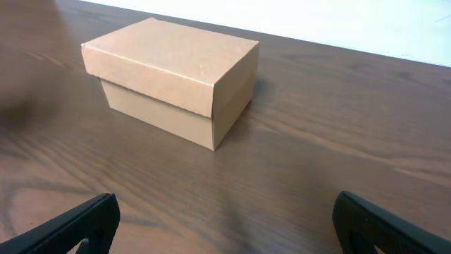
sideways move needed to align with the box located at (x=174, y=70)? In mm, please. left: 54
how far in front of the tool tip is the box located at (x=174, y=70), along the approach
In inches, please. 7.0
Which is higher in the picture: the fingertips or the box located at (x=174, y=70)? the box located at (x=174, y=70)
